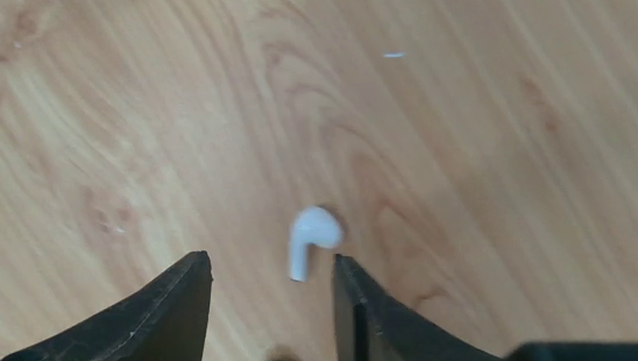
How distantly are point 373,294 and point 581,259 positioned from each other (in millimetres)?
122

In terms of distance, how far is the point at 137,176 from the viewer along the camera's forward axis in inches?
8.25

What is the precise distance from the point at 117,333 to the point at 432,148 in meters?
0.142

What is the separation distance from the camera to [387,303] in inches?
3.92

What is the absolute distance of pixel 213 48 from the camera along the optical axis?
20.2 centimetres

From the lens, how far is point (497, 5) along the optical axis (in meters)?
0.189

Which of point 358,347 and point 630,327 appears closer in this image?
point 358,347

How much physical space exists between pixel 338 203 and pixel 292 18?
75 millimetres

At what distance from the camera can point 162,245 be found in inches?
8.28

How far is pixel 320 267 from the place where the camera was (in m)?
0.203

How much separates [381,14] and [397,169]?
0.194 ft

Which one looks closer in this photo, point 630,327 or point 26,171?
point 630,327

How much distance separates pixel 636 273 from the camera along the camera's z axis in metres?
0.190

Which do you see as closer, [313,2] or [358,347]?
[358,347]

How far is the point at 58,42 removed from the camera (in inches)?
8.25

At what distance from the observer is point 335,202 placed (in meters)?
0.201

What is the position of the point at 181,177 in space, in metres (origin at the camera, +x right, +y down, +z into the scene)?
(-0.058, -0.001, 0.207)

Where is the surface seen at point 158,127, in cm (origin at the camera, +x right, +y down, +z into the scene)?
(-6.7, -2.2, 20.7)

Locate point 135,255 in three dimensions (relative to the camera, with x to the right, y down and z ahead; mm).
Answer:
(-80, 33, 212)

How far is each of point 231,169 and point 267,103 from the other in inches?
1.21

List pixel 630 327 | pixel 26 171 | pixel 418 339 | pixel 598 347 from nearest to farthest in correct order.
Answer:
pixel 598 347
pixel 418 339
pixel 630 327
pixel 26 171

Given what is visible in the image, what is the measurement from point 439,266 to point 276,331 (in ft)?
0.237

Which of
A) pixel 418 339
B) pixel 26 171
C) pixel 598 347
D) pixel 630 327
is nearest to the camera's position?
pixel 598 347
